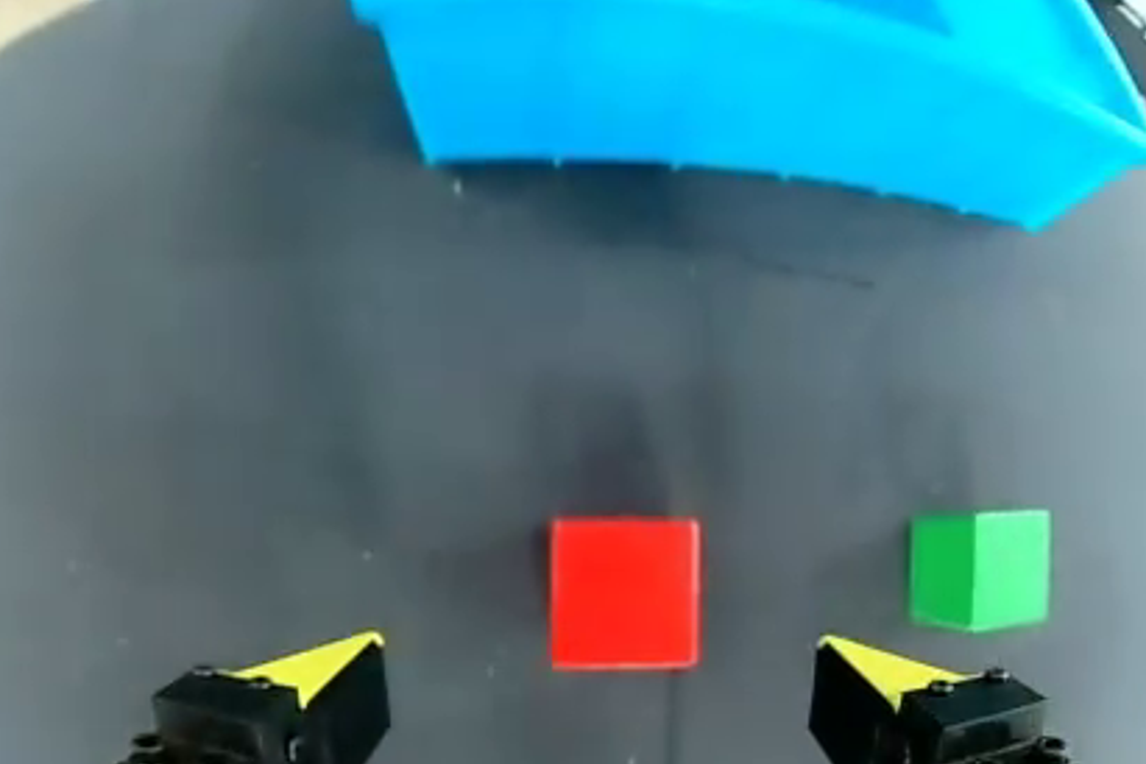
**Question:** Grasp planning: width of the red cube @ (628, 592)? Use a full sentence.
**Answer:** The red cube @ (628, 592) measures 3.0 cm across.

**Question:** Looking at this photo, what's the depth of the green cube @ (985, 570)? Use a full sentence.
**Answer:** Seen from the camera, the green cube @ (985, 570) lies at a depth of 11.9 cm.

**Question:** i need the depth for the red cube @ (628, 592)
Use a full sentence.
**Answer:** Seen from the camera, the red cube @ (628, 592) lies at a depth of 11.2 cm.

